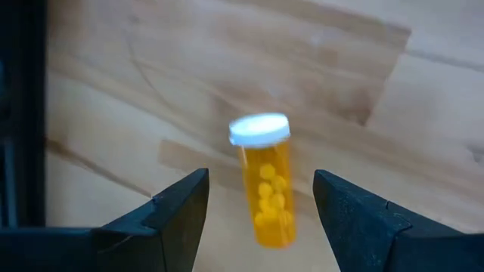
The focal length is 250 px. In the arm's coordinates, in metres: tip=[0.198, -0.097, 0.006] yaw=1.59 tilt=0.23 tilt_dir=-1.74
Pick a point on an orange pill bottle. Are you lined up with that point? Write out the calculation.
Orange pill bottle: pixel (259, 131)
Spot straight below the gripper: (270, 168)
Gap right in the picture: about -0.004 m
Gap up in the picture: about 0.021 m
Picture right, in the arm's axes = (cos(yaw), sin(yaw)) = (cos(1.59), sin(1.59)) = (-0.019, 1.000)
Picture up, in the arm's axes = (-sin(yaw), cos(yaw)) = (-1.000, -0.019)
Move = gap right * picture right + gap up * picture up = -0.004 * (-0.019, 1.000) + 0.021 * (-1.000, -0.019) = (-0.021, -0.004) m
Goal = tip + move = (0.198, -0.097) + (-0.021, -0.004) = (0.177, -0.101) m
Length of the move = sqrt((-0.021)^2 + (-0.004)^2) = 0.021 m
Lined up (within 0.02 m)? 0.021 >= 0.02, so no
